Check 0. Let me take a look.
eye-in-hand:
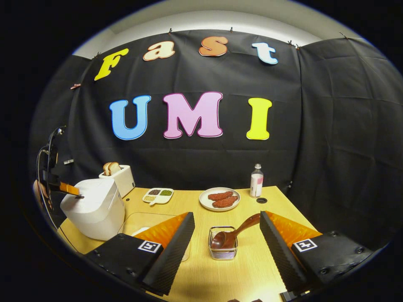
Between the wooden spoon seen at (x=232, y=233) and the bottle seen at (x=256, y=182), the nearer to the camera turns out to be the wooden spoon.
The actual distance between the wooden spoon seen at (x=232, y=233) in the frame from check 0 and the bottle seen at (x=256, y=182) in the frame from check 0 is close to 14.5 in.
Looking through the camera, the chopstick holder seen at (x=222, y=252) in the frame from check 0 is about 9.4 in away.
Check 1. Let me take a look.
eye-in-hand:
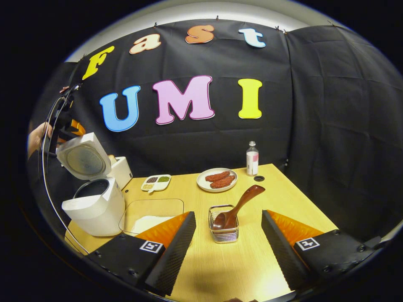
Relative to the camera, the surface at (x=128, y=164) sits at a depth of 30.1 in.
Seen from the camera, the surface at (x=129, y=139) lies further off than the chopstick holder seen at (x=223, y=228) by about 20.6 in.
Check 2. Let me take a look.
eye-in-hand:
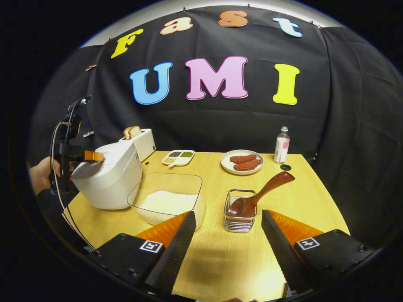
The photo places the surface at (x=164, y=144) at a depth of 35.7 in.
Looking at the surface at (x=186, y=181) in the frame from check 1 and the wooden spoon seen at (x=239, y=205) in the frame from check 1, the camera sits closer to the wooden spoon seen at (x=239, y=205) in the frame from check 1.
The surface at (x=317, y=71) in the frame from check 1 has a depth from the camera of 18.2 in.
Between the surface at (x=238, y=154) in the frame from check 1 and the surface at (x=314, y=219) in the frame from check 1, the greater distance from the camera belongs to the surface at (x=238, y=154) in the frame from check 1.
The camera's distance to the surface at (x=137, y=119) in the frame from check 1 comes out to 29.7 in.
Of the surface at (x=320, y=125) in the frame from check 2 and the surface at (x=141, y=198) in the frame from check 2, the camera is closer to the surface at (x=141, y=198) in the frame from check 2.
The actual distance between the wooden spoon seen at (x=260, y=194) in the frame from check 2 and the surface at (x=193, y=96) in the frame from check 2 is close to 27.0 in.
